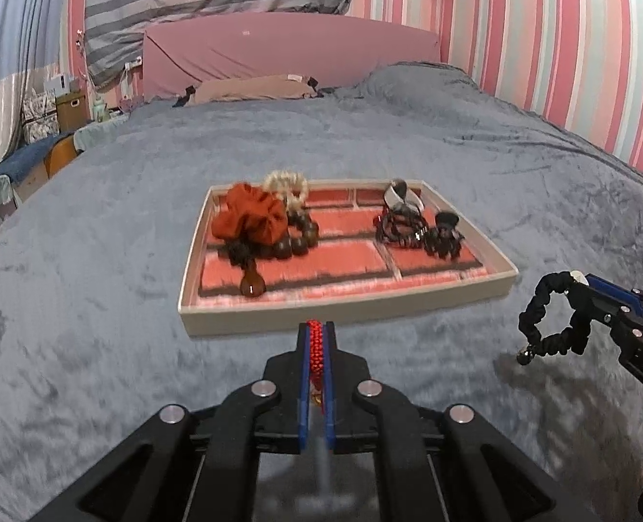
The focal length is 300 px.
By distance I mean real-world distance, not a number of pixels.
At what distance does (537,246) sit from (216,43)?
1884mm

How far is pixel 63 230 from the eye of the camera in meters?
0.341

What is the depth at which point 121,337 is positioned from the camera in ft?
0.713

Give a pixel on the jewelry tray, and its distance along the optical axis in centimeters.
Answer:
[347,305], 23.3 centimeters

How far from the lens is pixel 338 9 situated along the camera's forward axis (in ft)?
4.650

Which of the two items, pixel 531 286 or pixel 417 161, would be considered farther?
pixel 417 161

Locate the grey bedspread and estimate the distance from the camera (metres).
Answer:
[71,302], 0.236 metres

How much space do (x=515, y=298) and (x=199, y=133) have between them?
0.859 meters

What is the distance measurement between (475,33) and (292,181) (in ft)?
6.114

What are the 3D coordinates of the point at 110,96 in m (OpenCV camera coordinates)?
(-1.440, -1.119, 1.425)

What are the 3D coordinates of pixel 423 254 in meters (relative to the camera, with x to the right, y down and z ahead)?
(0.122, -0.007, 0.344)

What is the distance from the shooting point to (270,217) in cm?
32.0

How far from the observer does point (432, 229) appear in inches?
13.38

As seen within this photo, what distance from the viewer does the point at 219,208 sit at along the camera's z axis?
0.404 metres

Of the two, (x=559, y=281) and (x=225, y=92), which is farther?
(x=225, y=92)

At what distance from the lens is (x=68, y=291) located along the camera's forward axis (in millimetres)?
248

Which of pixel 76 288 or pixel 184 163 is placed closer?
pixel 76 288

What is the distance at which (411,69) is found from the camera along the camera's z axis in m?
1.435

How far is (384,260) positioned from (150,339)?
25.3 cm
